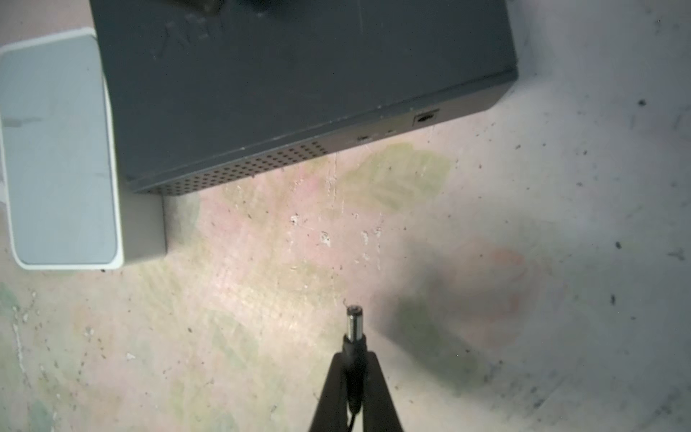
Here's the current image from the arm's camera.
<question>How far is the white box near (63, 149) from where the picture was taken? (in centimetres)</question>
<answer>11.8</answer>
<question>For this image, determine the depth of the black barrel plug near (353, 325). (in centimetres)</question>
<answer>8.3</answer>
<question>Could you tell me how far apart the black barrel plug near (353, 325) and the white box near (63, 149) really are? (in centimetres)</question>
<answer>16.0</answer>
<question>For this image, is the spot at (607, 52) less than 19 cm away from the camera? (Y/N)</question>
<answer>Y</answer>
<question>Is the spot at (279, 236) more remote from the camera than the spot at (458, 24)? (Y/N)</question>
<answer>Y</answer>
<question>Identify whichever of the spot at (289, 157) and the spot at (193, 350) lies farther from the camera.</question>
<answer>spot at (193, 350)</answer>
<question>For this image, determine the depth of the spot at (339, 307). (in centimetres)</question>
<answer>12.1</answer>
